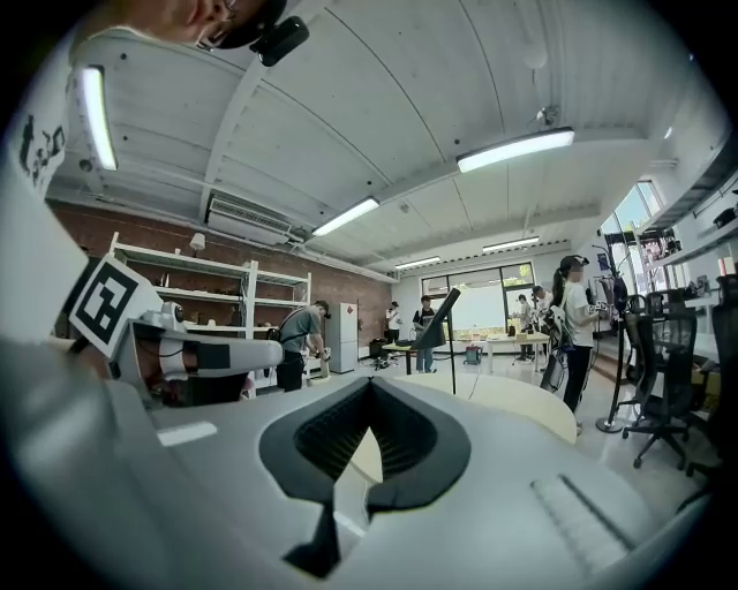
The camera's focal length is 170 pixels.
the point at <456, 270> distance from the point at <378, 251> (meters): 2.36
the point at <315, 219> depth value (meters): 2.63
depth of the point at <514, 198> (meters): 1.92
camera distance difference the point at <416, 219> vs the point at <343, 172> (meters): 1.02
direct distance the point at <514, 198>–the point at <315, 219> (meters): 3.07
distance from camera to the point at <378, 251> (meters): 4.13
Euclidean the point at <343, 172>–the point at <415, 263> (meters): 2.62
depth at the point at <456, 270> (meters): 4.74
